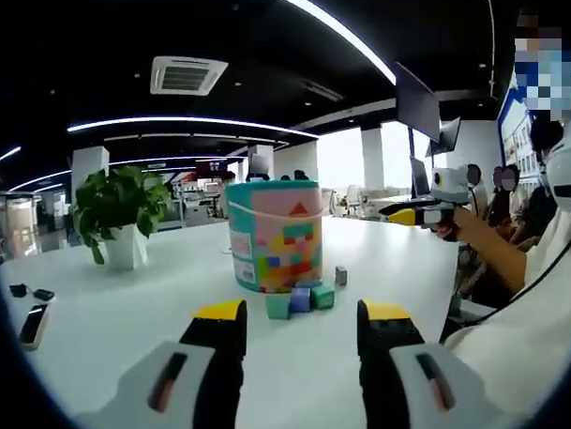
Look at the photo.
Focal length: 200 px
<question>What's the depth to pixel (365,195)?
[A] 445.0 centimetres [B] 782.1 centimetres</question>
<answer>A</answer>
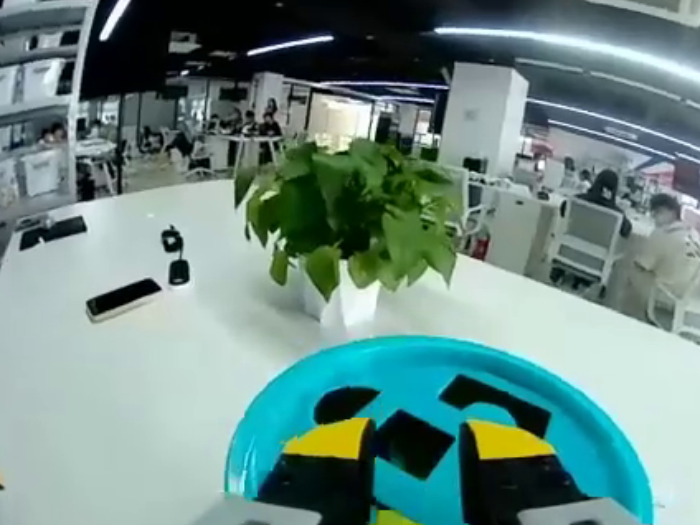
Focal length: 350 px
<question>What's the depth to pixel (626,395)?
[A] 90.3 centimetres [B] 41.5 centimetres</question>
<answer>B</answer>
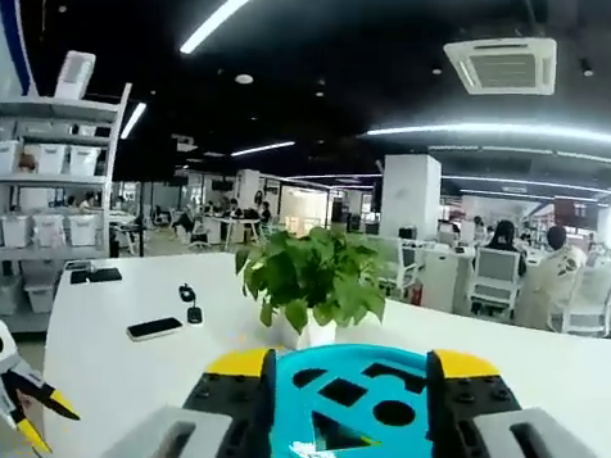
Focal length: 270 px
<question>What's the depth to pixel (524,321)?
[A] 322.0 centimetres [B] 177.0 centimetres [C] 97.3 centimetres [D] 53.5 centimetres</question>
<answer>B</answer>
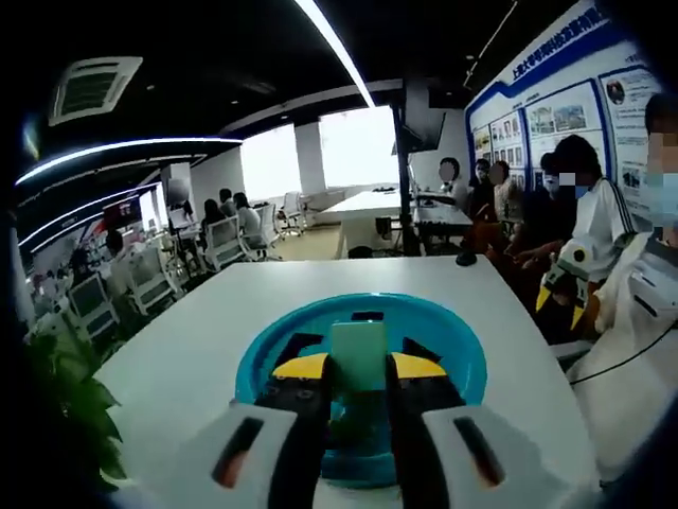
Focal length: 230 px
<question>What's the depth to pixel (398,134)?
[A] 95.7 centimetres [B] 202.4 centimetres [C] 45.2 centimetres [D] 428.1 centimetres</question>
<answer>A</answer>
